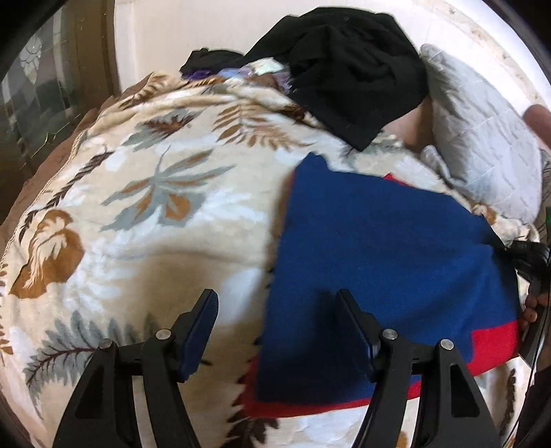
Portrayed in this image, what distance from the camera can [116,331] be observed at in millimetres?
117

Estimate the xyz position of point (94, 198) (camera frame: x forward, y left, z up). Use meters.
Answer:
(0.193, 0.230, 0.050)

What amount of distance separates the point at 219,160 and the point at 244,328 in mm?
194

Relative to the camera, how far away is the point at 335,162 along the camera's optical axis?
0.284m

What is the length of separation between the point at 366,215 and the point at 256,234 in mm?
109

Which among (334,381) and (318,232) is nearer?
(334,381)

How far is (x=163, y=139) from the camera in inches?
10.65

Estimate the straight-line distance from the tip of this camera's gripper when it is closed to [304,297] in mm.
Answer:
21

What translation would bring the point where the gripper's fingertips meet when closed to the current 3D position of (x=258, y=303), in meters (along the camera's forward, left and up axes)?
(0.022, 0.012, -0.014)

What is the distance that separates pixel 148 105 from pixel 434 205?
55.1 cm

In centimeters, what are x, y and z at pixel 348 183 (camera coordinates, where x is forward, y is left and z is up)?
(22.5, -8.4, 6.1)

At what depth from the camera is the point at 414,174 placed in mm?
310

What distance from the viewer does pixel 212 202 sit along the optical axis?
198 mm

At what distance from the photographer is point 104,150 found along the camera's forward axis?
0.844ft

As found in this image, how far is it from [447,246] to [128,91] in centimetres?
70.1

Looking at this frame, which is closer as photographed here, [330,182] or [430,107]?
[330,182]

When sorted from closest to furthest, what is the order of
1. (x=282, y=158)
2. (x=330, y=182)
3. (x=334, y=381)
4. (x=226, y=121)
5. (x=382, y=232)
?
(x=334, y=381) < (x=382, y=232) < (x=330, y=182) < (x=282, y=158) < (x=226, y=121)

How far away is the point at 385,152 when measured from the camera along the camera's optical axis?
0.334 m

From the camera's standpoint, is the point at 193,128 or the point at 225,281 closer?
the point at 225,281

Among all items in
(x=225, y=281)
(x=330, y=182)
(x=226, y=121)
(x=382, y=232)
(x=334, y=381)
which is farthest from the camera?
(x=226, y=121)

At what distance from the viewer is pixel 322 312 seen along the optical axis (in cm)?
12.9

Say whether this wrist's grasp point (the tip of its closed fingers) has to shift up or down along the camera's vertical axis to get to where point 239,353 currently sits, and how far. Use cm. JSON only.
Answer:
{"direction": "down", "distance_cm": 4.5}

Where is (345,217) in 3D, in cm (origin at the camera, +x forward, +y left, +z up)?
(18.8, -6.5, 1.8)

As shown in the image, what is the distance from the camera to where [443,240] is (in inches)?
7.38

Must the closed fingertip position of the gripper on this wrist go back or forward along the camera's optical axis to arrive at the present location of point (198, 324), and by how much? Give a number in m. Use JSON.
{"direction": "back", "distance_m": 0.048}

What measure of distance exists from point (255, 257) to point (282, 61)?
1.761 ft

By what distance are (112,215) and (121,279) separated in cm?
8.6
